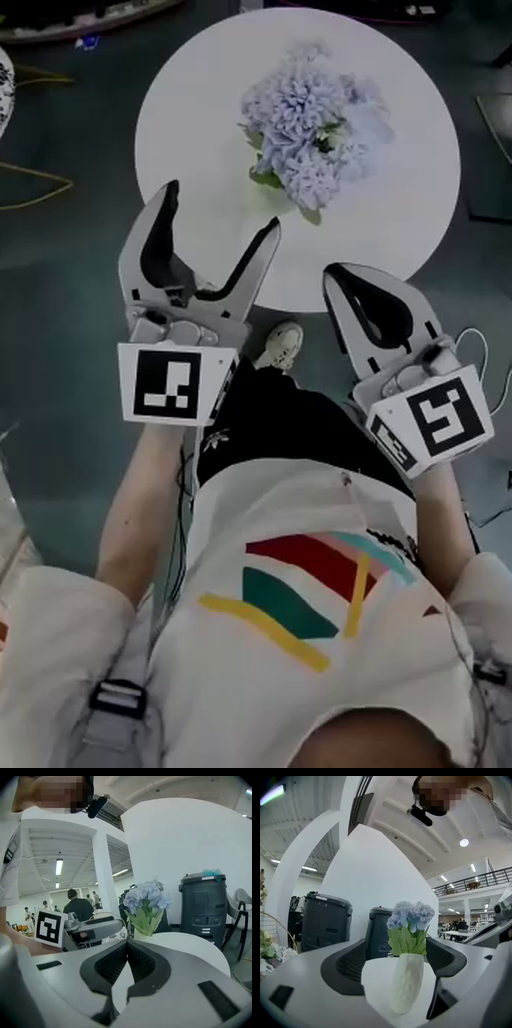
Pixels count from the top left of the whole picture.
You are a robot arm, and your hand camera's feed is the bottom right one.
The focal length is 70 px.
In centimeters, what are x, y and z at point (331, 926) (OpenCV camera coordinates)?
(-58.5, 25.3, 70.0)

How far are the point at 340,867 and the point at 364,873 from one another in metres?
0.57

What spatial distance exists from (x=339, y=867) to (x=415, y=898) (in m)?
2.24

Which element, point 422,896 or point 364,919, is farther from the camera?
point 422,896

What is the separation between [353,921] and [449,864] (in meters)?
6.70

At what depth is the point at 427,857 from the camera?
5.01 m

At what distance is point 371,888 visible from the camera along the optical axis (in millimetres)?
1733

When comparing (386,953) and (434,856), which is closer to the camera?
(386,953)

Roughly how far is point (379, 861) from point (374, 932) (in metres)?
1.79

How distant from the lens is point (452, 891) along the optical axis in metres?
4.02

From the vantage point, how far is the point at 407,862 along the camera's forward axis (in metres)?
2.36

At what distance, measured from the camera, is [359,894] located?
63.53 inches

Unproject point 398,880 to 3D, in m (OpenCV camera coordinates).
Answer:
(0.352, -0.620, 2.071)

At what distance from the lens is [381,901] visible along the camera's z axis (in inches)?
70.77

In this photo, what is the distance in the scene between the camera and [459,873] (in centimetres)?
406.8

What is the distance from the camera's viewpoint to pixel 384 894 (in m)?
1.85

